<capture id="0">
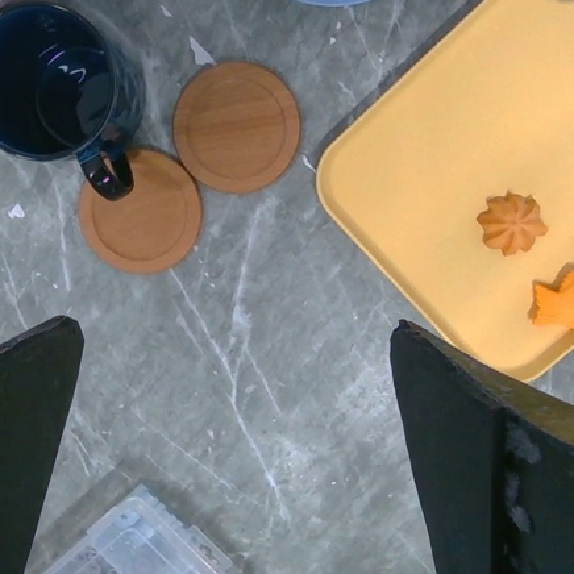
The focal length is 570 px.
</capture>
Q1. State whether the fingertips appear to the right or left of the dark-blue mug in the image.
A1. right

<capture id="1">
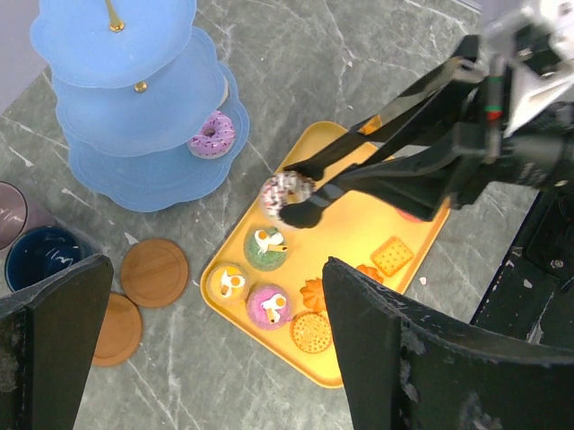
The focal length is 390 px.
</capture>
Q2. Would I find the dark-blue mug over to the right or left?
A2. left

